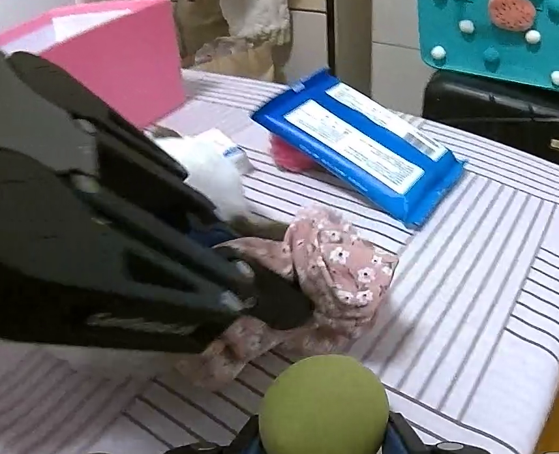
Point (x=92, y=250) and point (x=468, y=193): distance? I need it in inches. Answer in JSON.
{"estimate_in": 10.7}
Not the pixel distance, the real one: how far is the pink box at pixel (x=117, y=42) from the green ball at pixel (x=323, y=419)? I need it in inches. Answer in JSON.
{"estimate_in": 14.1}
Give me the direct distance from point (x=481, y=360) to point (x=239, y=10). I need it in inches. Answer in JSON.
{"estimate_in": 50.2}
By what amount is the pink box at pixel (x=117, y=42) deeper than point (x=195, y=235)? I need it in inches. Answer in JSON.
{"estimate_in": 7.8}
